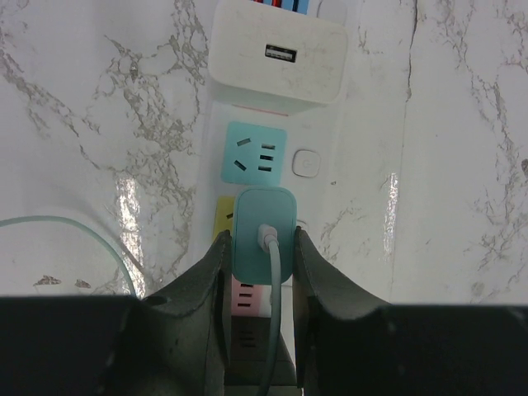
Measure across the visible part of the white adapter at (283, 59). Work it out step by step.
Physical span ≈ 5.2 cm
Edge pixels: (210, 46), (342, 71)
Span in the image = √((342 - 210)² + (71 - 46)²) = 134 px
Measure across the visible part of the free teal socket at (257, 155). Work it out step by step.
Physical span ≈ 3.4 cm
Edge pixels: (225, 151), (283, 159)
Span in the image = √((283 - 225)² + (159 - 151)²) = 59 px
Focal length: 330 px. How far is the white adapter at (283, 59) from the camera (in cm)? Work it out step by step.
Depth = focal length · physical span / span in the image = 330 · 5.2 / 134 = 12.8 cm
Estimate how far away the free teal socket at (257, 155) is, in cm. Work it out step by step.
Depth = focal length · physical span / span in the image = 330 · 3.4 / 59 = 19.0 cm
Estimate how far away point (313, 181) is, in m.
0.224
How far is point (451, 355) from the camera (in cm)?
3.1
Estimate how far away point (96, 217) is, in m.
0.200
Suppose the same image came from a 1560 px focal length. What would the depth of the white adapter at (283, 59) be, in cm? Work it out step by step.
Depth = focal length · physical span / span in the image = 1560 · 5.2 / 134 = 60.5 cm
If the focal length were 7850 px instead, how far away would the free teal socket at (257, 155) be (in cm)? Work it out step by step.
Depth = focal length · physical span / span in the image = 7850 · 3.4 / 59 = 452.4 cm
